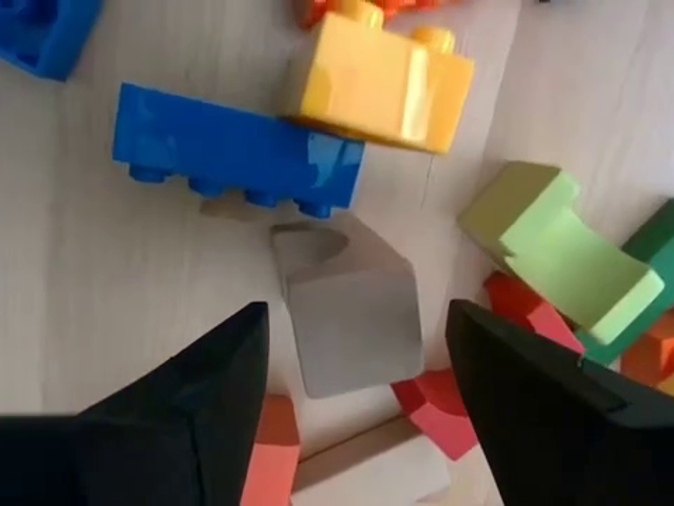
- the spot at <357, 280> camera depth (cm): 10.4
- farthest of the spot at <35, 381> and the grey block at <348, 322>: spot at <35, 381>
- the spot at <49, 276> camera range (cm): 14.8
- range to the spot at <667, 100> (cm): 17.3
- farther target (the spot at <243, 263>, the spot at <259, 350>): spot at <243, 263>
